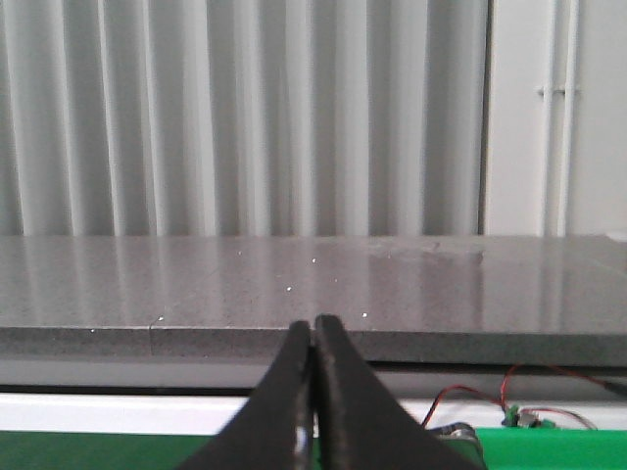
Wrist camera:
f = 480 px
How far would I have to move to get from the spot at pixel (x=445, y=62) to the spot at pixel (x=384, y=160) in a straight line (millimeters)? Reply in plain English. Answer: The 3D distance between the spot at pixel (x=445, y=62) and the spot at pixel (x=384, y=160) comes to 238 millimeters.
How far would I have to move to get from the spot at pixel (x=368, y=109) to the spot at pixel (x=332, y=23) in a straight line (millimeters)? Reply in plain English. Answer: The 3D distance between the spot at pixel (x=368, y=109) and the spot at pixel (x=332, y=23) comes to 188 millimeters.
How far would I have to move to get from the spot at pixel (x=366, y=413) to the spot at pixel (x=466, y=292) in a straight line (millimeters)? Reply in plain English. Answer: The 3D distance between the spot at pixel (x=366, y=413) and the spot at pixel (x=466, y=292) comes to 670 millimeters.
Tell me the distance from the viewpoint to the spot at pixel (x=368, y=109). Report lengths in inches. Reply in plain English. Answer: The distance between the lens and the spot at pixel (x=368, y=109) is 40.0 inches.
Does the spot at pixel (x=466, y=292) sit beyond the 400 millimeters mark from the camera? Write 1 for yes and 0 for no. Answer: 1
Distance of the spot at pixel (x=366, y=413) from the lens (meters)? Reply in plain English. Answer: The distance from the camera to the spot at pixel (x=366, y=413) is 0.074 meters.
